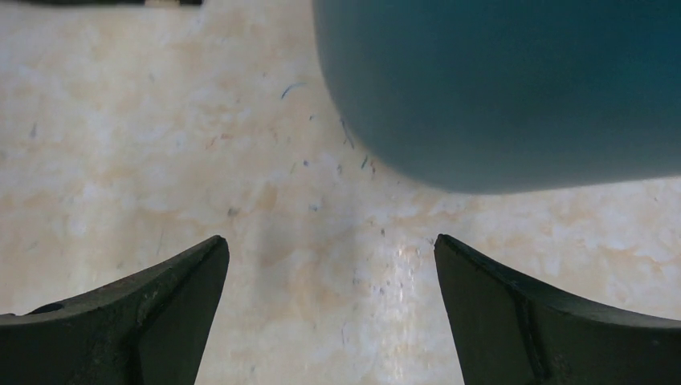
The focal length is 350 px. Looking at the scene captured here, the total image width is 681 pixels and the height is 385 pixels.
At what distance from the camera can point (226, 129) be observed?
0.849ft

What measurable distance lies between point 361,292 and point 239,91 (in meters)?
0.175

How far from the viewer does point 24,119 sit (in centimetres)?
24.9

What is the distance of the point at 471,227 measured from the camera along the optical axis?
26.3 cm

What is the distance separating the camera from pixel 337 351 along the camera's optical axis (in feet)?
0.806

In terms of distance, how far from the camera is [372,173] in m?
0.263

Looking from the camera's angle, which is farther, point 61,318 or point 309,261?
point 309,261

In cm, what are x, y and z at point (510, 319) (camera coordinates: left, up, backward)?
(-4.3, -3.1, -8.7)

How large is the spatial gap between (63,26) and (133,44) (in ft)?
0.174

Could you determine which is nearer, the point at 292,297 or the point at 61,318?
the point at 61,318

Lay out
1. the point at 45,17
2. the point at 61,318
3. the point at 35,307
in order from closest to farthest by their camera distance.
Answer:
1. the point at 61,318
2. the point at 35,307
3. the point at 45,17

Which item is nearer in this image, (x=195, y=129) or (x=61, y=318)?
(x=61, y=318)

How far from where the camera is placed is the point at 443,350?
0.251 m

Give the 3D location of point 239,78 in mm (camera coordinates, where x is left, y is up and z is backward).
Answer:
(77, 89, -264)

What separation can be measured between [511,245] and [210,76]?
26.3 cm

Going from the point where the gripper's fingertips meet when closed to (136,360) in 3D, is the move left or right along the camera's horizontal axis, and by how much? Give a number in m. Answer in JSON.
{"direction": "left", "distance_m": 0.044}

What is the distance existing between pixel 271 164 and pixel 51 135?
160 mm

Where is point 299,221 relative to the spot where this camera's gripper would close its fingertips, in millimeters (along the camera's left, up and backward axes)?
(26, 1, -106)

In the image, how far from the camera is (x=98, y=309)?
0.233 ft

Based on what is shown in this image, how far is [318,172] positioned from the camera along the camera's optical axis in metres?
0.260

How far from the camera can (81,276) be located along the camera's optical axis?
23.9 cm

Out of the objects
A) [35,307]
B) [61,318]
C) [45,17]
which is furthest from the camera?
[45,17]

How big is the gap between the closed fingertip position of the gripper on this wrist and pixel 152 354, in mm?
78

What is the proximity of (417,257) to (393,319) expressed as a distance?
49 millimetres

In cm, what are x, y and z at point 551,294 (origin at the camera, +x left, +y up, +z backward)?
(-5.2, -2.5, -8.5)

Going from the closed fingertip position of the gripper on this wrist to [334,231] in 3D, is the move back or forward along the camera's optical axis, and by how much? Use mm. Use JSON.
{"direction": "forward", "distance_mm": 106}

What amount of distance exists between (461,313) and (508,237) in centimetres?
16.8
